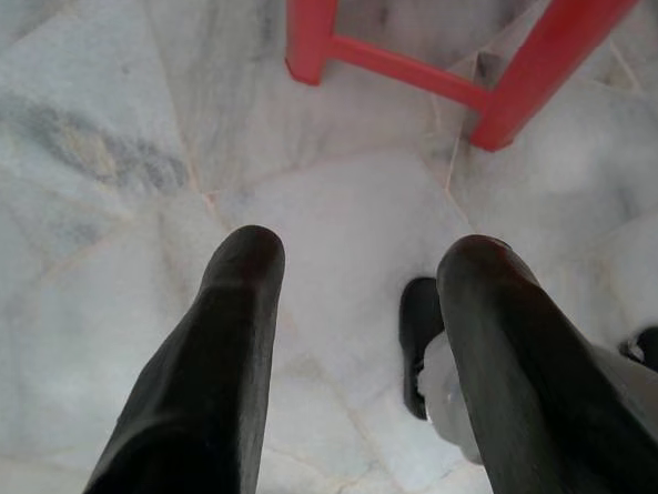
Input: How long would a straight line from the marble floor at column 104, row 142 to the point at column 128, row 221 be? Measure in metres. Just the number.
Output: 0.123
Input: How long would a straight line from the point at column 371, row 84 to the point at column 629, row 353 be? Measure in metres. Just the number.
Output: 0.536
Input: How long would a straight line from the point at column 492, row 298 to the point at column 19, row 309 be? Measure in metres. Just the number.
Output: 0.773
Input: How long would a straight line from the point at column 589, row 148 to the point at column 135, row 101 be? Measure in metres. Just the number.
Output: 0.670
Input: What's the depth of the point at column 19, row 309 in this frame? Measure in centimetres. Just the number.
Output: 66.9
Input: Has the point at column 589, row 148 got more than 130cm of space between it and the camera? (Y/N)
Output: N.
